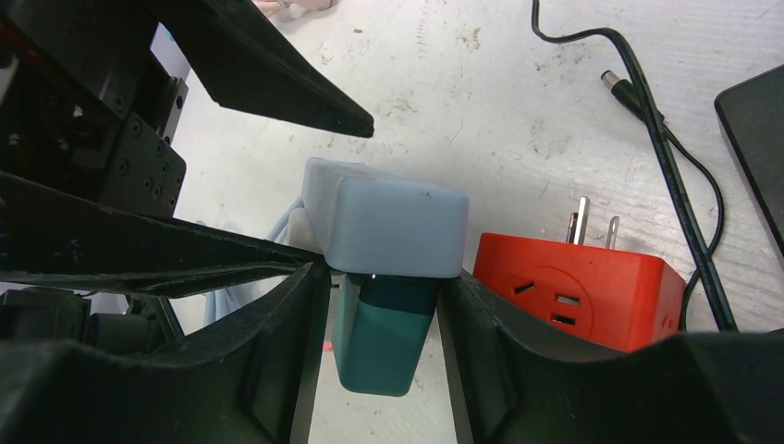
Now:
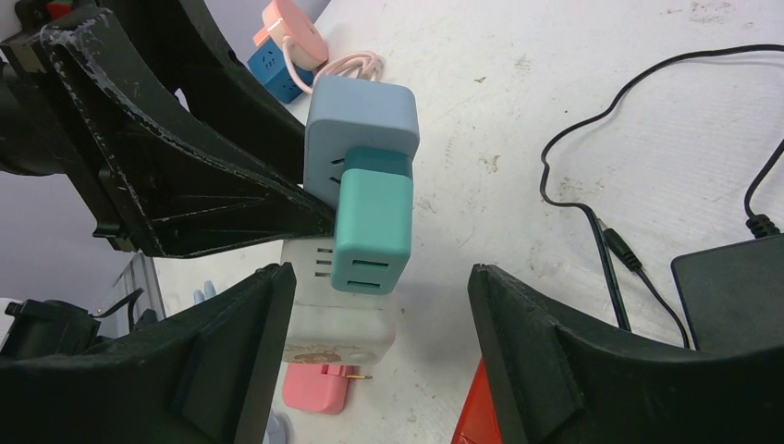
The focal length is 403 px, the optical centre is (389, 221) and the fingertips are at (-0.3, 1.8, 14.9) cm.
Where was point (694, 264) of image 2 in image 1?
[748, 94]
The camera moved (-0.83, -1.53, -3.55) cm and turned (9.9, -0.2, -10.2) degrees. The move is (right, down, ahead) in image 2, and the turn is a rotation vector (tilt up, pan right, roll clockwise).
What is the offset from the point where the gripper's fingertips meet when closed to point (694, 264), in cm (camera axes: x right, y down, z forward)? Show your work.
In image 1: (748, 94)
Lens distortion: small
Without the rotation = (748, 94) rotated by (-9.9, 0.2, 10.2) degrees = (752, 230)
Parallax in x = 752 - 694 = 58 px
Pixels from centre = 752 - 389 = 363 px
Depth = (focal length · move right - pixels from centre · move ahead) / parallax = (403 · (-0.83) - 363 · (-3.55)) / 58 = (-334.49 - (-1288.65)) / 58 = 954.16 / 58 = 16.5 cm
Right of the camera ≈ 12.7 cm
Down from the camera ≈ 1.8 cm
Offset = (right, down, depth) - fingertips = (12.7, 1.8, 16.5) - (-0.3, 1.8, 14.9) = (13.0, 0.0, 1.6) cm
Would the fingertips close on that exact spot? no
